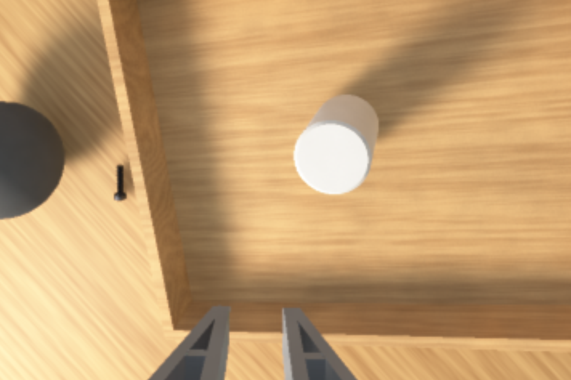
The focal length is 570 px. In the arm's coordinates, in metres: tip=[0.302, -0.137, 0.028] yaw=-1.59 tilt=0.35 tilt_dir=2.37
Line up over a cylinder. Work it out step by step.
Cylinder: at (337, 145)
Going straight down, the gripper lands at: (327, 167)
Error right in the image: about 0.004 m
Error up in the image: about 0.010 m
Image right, in the arm's axes = (cos(yaw), sin(yaw)) = (cos(-1.59), sin(-1.59)) = (-0.019, -1.000)
Image up, in the arm's axes = (-sin(yaw), cos(yaw)) = (1.000, -0.019)
Move = error right * image right + error up * image up = 0.004 * (-0.019, -1.000) + 0.010 * (1.000, -0.019) = (0.010, -0.004) m
New position = tip + move = (0.302, -0.137) + (0.010, -0.004) = (0.312, -0.141) m
Length of the move = sqrt(0.010^2 + (-0.004)^2) = 0.011 m
Lined up before moving (within 0.02 m)? 0.011 < 0.02, so yes
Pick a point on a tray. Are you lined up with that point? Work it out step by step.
Tray: at (469, 145)
Going straight down, the gripper lands at: (327, 167)
Error right in the image: about 0.062 m
Error up in the image: about -0.002 m
Image right, in the arm's axes = (cos(yaw), sin(yaw)) = (cos(-1.59), sin(-1.59)) = (-0.019, -1.000)
Image up, in the arm's axes = (-sin(yaw), cos(yaw)) = (1.000, -0.019)
Move = error right * image right + error up * image up = 0.062 * (-0.019, -1.000) + (-0.002) * (1.000, -0.019) = (-0.003, -0.062) m
New position = tip + move = (0.302, -0.137) + (-0.003, -0.062) = (0.299, -0.199) m
Length of the move = sqrt((-0.003)^2 + (-0.062)^2) = 0.062 m
Lined up (within 0.02 m)? 0.062 >= 0.02, so no
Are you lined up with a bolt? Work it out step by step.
Bolt: at (119, 185)
Going straight down, the gripper lands at: (327, 167)
Error right in the image: about -0.130 m
Error up in the image: about -0.045 m
Image right, in the arm's axes = (cos(yaw), sin(yaw)) = (cos(-1.59), sin(-1.59)) = (-0.019, -1.000)
Image up, in the arm's axes = (-sin(yaw), cos(yaw)) = (1.000, -0.019)
Move = error right * image right + error up * image up = -0.130 * (-0.019, -1.000) + (-0.045) * (1.000, -0.019) = (-0.043, 0.131) m
New position = tip + move = (0.302, -0.137) + (-0.043, 0.131) = (0.259, -0.006) m
Length of the move = sqrt((-0.043)^2 + 0.131^2) = 0.138 m
Lined up (within 0.02 m)? 0.138 >= 0.02, so no
